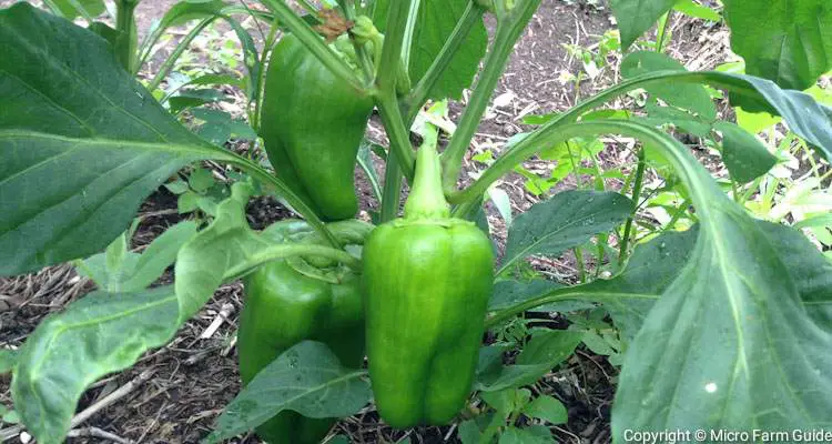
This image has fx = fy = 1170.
(1) What's the biggest dimension of the pepper stem at (427, 182)?
Solution: 5.0 centimeters
(2) What's the biggest dimension of the green bell pepper at (424, 305)?
Solution: 14.2 centimeters
(3) What's the pepper stem at (427, 182)'s width?
Solution: 1.5 centimeters
(4) Quick check: the green bell pepper at (424, 305) wider than 10 centimeters? Reply YES or NO.
Solution: NO
